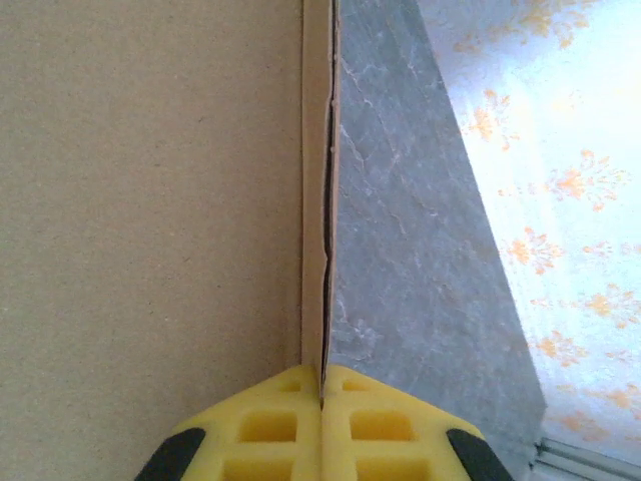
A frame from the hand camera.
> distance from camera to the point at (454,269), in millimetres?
358 mm
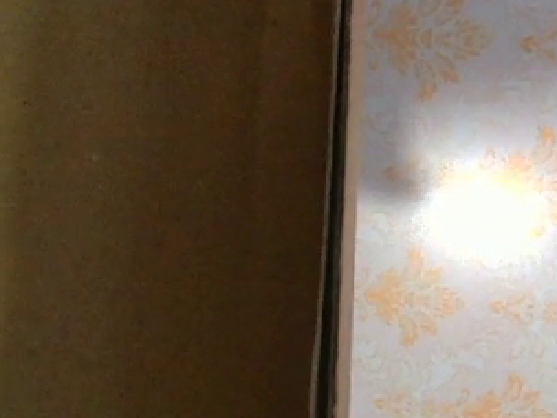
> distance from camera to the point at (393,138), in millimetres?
371 mm
